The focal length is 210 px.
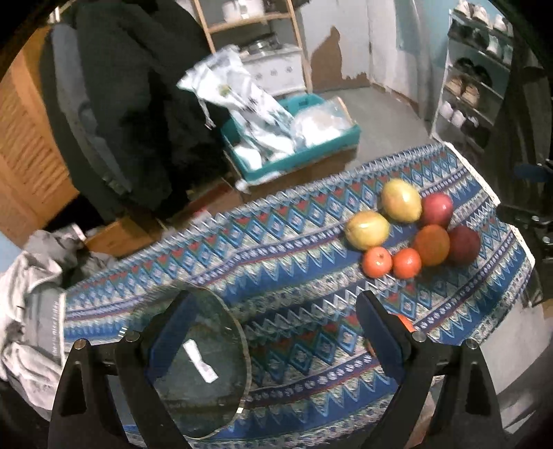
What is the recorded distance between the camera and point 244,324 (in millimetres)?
267

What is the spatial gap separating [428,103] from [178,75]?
58.50 inches

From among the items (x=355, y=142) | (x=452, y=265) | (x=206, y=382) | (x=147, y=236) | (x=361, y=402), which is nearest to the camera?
(x=361, y=402)

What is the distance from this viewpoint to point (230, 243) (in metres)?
0.336

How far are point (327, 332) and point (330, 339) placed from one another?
10mm

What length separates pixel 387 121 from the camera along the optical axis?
1095 mm

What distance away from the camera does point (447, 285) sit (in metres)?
0.257

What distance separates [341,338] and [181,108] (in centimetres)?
60.1

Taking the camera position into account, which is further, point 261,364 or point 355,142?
point 355,142

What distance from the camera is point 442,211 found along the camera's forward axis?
266mm

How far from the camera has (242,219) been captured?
35.4 centimetres

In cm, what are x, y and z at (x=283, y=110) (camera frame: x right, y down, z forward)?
(2.8, -38.8, 58.9)

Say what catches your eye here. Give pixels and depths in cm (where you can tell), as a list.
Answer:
- table [276,241]: 33.8 cm
- clear glass plate [204,372]

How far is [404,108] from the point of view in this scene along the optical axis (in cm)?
116.2

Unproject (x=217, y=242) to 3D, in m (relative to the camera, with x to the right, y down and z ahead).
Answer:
(-0.100, 0.017, 0.359)

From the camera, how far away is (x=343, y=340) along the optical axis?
0.817 ft

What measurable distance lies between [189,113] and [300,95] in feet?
1.286

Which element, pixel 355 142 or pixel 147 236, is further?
pixel 147 236
